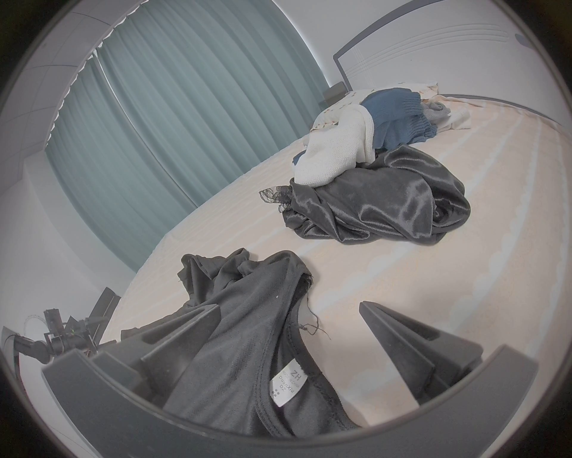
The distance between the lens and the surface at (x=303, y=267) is 15.0 cm.
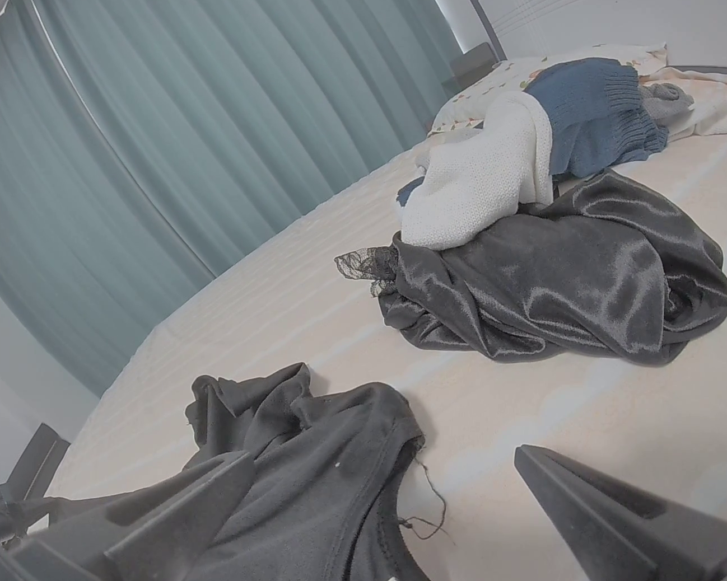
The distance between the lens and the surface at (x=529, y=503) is 9.3 cm.
